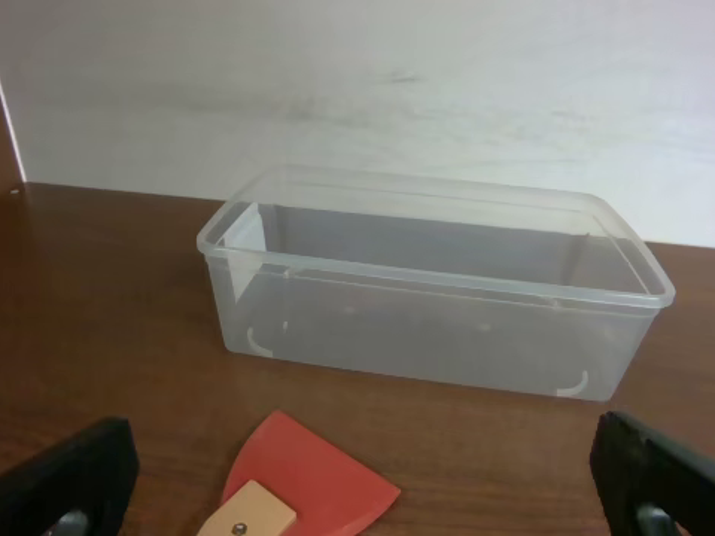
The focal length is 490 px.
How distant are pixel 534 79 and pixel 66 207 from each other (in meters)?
0.59

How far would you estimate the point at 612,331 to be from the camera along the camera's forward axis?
0.30 metres

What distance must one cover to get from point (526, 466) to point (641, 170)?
427 millimetres

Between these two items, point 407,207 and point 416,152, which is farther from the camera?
point 416,152

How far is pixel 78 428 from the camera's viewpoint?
310 mm

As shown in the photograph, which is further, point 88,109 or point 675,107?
point 88,109

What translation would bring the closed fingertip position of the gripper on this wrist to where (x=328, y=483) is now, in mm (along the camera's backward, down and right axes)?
(-178, 88, -17)

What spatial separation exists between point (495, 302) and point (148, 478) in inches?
9.14

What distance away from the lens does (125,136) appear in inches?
25.24

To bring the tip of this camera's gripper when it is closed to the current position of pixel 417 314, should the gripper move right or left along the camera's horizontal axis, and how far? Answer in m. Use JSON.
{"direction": "right", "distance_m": 0.039}

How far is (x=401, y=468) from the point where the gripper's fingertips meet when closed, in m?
0.22

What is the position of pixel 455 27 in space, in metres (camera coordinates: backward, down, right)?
(-0.524, -0.263, 0.107)

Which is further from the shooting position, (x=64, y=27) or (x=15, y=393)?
(x=64, y=27)

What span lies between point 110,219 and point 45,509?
0.59m

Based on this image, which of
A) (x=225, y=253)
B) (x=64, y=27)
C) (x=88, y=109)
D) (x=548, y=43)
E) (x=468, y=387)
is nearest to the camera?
(x=225, y=253)

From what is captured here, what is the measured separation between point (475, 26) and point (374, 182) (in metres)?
0.21

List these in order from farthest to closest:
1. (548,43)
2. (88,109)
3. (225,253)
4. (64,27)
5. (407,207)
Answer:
(88,109) → (64,27) → (548,43) → (407,207) → (225,253)

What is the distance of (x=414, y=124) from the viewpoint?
0.58m

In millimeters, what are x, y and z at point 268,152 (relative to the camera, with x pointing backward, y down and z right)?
(-622, -148, -113)

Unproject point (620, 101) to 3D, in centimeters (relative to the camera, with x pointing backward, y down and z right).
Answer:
(-53.3, -18.6, 29.5)

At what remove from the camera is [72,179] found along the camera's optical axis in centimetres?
68.2

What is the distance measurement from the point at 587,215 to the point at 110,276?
0.46 metres

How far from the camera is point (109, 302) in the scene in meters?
0.44

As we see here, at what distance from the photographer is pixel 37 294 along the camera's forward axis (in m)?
0.44

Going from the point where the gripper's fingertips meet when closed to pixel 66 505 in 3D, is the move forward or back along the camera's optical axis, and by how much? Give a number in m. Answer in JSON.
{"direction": "back", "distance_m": 0.020}

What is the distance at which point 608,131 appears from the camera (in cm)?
55.0

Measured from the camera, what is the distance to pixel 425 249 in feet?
1.61
